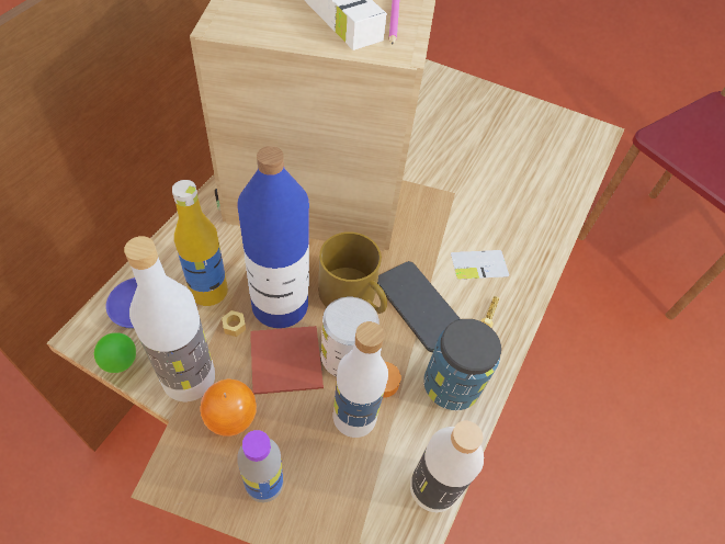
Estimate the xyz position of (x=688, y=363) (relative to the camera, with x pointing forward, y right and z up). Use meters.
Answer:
(1.857, 0.986, -0.279)

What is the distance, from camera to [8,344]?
3.469 ft

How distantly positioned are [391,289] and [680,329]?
1.40m

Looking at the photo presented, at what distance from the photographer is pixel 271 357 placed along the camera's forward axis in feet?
2.73

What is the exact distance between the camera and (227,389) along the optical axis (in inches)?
28.91

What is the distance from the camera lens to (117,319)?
0.84 m

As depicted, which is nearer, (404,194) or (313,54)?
(313,54)

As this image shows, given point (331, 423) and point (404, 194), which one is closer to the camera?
point (331, 423)

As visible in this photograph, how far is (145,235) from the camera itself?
131.1 centimetres

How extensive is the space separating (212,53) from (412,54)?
24.7 centimetres

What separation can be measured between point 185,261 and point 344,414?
0.993 ft

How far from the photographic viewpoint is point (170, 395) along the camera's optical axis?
782 millimetres

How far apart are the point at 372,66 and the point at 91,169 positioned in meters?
0.64

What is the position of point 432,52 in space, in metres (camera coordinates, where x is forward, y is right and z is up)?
(2.713, 0.319, 1.015)

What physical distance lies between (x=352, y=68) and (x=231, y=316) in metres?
0.40

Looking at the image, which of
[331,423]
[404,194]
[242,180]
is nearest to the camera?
[331,423]

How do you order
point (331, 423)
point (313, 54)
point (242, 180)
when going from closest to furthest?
point (313, 54) < point (331, 423) < point (242, 180)

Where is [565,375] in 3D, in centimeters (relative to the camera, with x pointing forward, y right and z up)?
(179.6, 60.4, -31.1)

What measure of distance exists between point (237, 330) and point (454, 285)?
1.154 feet

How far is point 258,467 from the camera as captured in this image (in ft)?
2.06

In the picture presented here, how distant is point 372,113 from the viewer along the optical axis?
2.448ft

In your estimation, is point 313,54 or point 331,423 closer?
point 313,54

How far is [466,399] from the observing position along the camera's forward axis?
785 mm
